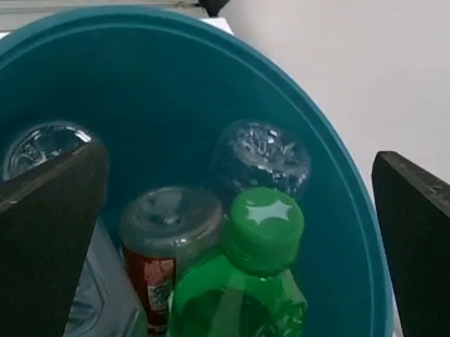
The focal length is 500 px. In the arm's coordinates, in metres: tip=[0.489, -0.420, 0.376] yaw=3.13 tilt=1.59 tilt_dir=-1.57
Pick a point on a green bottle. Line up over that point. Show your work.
Green bottle: at (238, 312)
Where the gripper would land: (96, 268)
Gap right in the picture ≈ 0.045 m
Gap up in the picture ≈ -0.020 m
Picture right, in the arm's axes = (cos(yaw), sin(yaw)) = (cos(3.13), sin(3.13)) = (-1.000, 0.012)
Picture up, in the arm's axes = (-sin(yaw), cos(yaw)) = (-0.012, -1.000)
Move = gap right * picture right + gap up * picture up = 0.045 * (-1.000, 0.012) + (-0.020) * (-0.012, -1.000) = (-0.045, 0.021) m
Goal = tip + move = (0.489, -0.420) + (-0.045, 0.021) = (0.444, -0.399) m
Distance to move = sqrt((-0.045)^2 + 0.021^2) = 0.050 m
Already lined up (within 0.02 m)? 0.050 >= 0.02, so no
